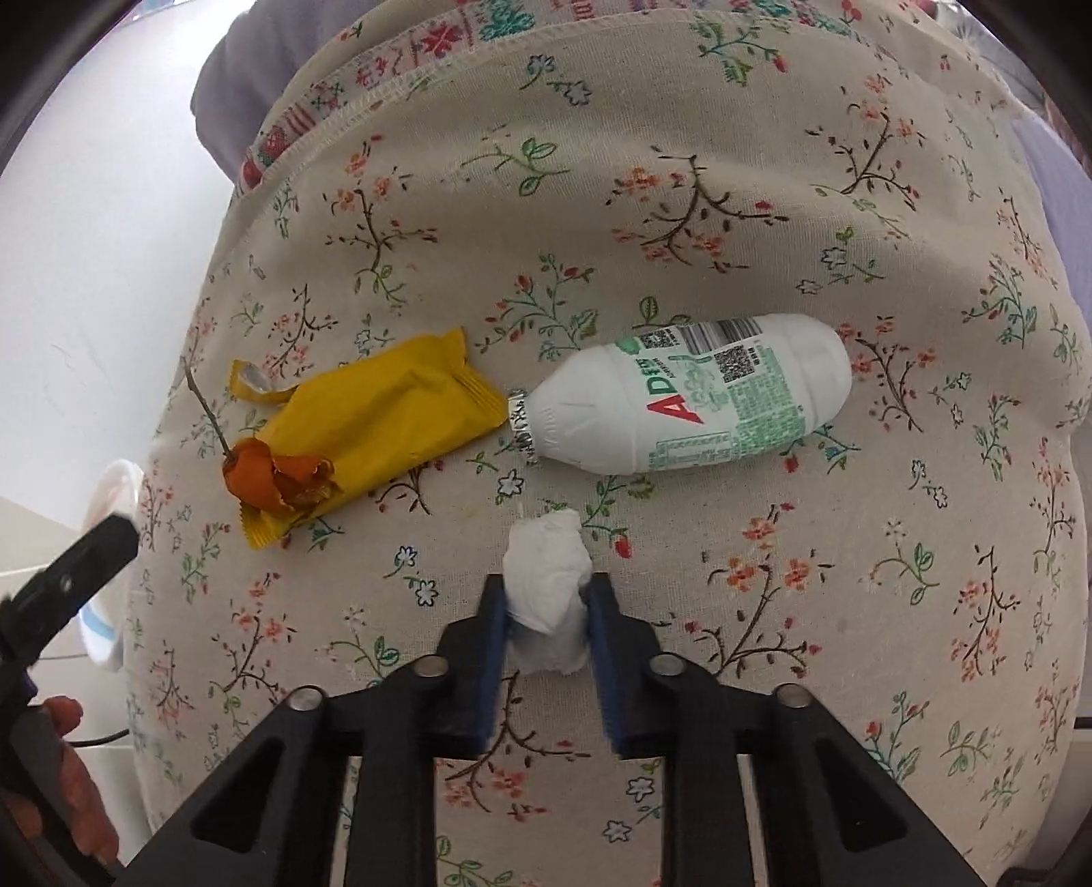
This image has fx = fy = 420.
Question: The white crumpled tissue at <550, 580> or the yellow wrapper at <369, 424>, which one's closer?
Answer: white crumpled tissue

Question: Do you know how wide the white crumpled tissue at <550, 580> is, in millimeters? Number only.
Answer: 19

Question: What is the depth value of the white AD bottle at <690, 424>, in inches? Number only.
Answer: 5

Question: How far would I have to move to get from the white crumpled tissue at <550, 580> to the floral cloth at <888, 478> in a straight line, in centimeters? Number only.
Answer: 13

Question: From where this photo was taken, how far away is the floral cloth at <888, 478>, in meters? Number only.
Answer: 0.12

